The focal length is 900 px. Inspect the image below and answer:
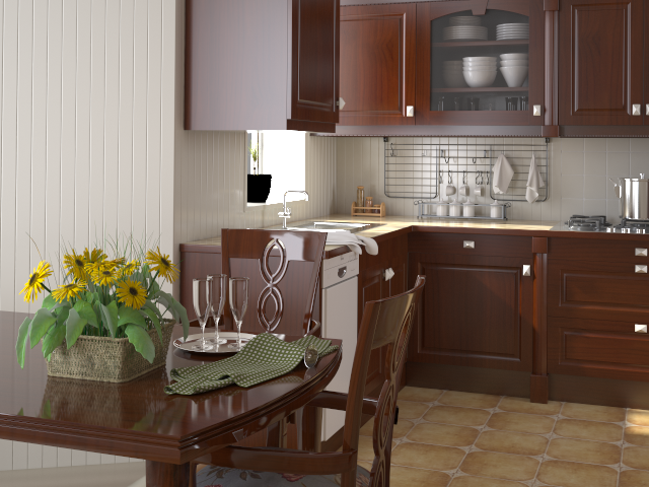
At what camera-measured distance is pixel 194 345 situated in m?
1.97

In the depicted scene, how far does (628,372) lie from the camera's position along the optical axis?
13.8 feet

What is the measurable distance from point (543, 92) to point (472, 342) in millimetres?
1264

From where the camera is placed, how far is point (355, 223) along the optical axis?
445 centimetres

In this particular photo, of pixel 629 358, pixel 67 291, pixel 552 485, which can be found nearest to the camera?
pixel 67 291

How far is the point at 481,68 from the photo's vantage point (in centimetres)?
441

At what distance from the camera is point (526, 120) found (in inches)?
171

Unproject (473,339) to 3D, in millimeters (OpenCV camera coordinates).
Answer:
(724, 461, 4441)

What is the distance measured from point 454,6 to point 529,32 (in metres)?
0.40

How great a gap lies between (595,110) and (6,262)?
8.93 ft

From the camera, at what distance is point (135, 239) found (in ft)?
11.3

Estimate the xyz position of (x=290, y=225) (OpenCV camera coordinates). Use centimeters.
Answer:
(-16, -9, 431)

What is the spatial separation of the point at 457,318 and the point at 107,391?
3015 millimetres

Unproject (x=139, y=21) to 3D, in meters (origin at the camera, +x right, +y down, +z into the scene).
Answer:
(-0.71, -0.84, 3.36)

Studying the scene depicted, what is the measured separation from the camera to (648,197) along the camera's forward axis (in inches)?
168

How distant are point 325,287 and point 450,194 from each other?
1.77 m

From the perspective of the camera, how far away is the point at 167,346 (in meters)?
1.82

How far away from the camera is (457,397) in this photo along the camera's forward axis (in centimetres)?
441

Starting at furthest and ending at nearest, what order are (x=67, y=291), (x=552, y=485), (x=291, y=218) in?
(x=291, y=218) → (x=552, y=485) → (x=67, y=291)

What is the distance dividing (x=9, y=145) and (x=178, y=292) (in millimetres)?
847

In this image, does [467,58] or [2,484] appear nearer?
[2,484]

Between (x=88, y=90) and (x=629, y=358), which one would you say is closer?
(x=88, y=90)
